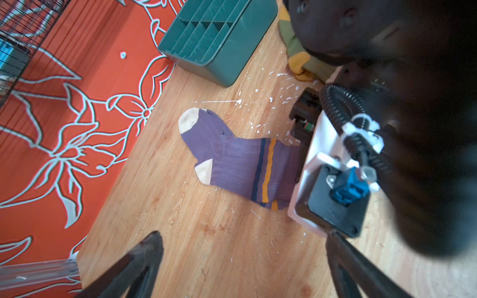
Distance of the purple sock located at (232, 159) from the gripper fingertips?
0.22 m.
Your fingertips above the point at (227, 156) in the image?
No.
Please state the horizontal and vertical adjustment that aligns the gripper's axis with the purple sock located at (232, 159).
Left: 0.01 m and down: 0.08 m.
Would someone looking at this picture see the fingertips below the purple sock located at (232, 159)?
Yes.
